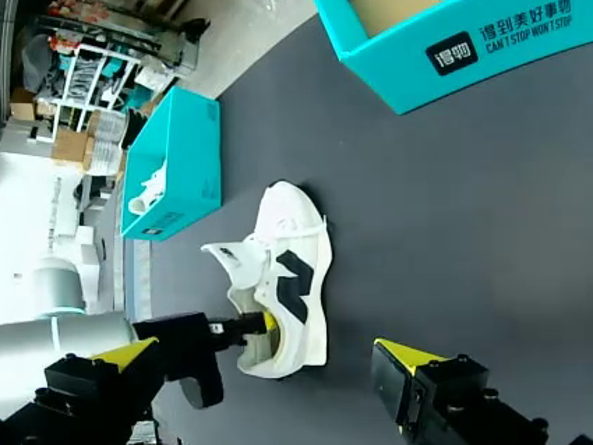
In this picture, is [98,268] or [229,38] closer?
[98,268]

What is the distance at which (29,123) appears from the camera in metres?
3.157

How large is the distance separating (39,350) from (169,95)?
0.648 meters

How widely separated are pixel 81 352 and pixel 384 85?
0.416 meters

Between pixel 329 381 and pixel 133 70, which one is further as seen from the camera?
pixel 133 70

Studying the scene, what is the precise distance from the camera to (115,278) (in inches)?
52.18

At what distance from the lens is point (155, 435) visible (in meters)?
1.534

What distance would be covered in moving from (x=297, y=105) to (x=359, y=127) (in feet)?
0.488

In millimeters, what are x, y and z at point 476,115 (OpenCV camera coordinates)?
(222, -132, 293)

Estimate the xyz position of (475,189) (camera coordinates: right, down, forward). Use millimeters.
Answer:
(206, -40, 291)

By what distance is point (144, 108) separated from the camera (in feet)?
10.244

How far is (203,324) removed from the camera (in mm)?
284

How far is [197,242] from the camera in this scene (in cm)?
69.5

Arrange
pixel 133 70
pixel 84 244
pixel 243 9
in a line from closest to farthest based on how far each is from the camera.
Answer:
1. pixel 84 244
2. pixel 243 9
3. pixel 133 70

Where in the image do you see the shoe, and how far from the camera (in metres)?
(295,293), 0.390 metres

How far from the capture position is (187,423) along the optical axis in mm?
657

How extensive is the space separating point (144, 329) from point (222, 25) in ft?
10.913

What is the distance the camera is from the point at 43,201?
10.434 feet

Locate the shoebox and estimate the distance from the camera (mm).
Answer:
(472, 28), 209 mm
